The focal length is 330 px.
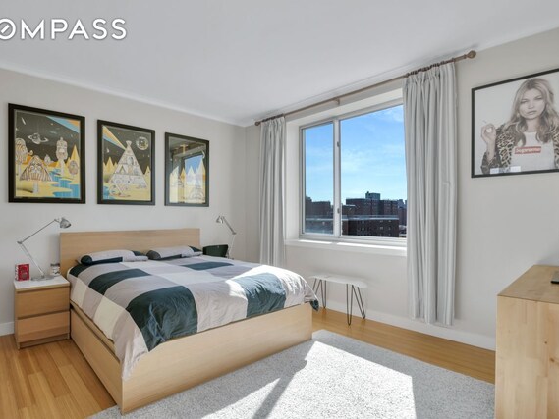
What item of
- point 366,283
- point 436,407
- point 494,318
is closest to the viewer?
point 436,407

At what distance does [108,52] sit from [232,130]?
2.32 metres

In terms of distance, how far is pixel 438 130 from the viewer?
10.0 ft

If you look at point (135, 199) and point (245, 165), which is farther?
point (245, 165)

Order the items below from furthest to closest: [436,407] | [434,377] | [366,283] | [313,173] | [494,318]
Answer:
1. [313,173]
2. [366,283]
3. [494,318]
4. [434,377]
5. [436,407]

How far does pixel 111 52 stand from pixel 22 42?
691mm

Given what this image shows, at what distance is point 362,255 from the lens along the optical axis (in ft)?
12.4

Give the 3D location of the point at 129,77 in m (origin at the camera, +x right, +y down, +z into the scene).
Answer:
(-1.58, -1.39, 3.39)

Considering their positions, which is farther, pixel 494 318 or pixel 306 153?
pixel 306 153

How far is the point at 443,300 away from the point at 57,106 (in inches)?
167

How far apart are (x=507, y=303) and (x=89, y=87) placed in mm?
4140

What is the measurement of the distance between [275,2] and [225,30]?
20.5 inches

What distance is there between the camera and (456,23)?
2.54 metres

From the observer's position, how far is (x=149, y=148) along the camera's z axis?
406cm

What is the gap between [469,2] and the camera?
90.4 inches

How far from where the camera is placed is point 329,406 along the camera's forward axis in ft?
6.47

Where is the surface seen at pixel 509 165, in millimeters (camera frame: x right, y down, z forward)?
(1867, -360, 2763)

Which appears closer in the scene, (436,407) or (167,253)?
(436,407)

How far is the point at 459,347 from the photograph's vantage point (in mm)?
2888

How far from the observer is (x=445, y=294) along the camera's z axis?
118 inches

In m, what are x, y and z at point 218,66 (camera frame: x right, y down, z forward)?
(-0.60, -1.40, 3.19)

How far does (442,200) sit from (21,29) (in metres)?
3.77

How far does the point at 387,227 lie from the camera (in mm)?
3845
